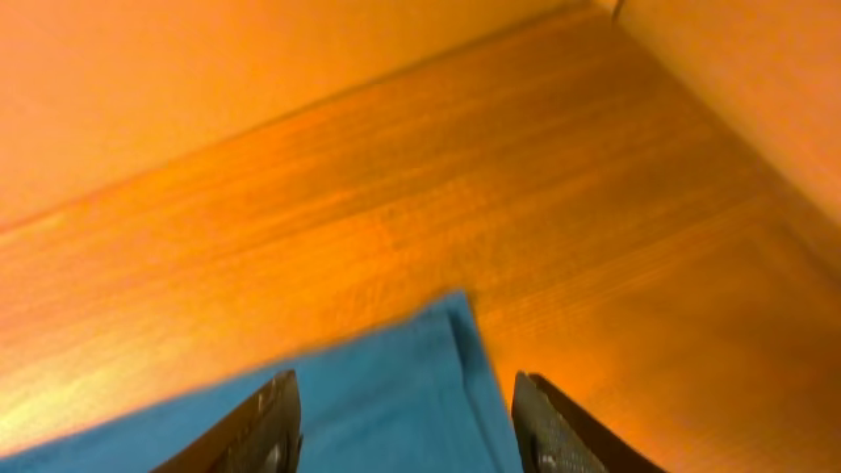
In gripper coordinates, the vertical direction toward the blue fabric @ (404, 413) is down.
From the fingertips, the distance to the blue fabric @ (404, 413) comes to 8.2 inches.
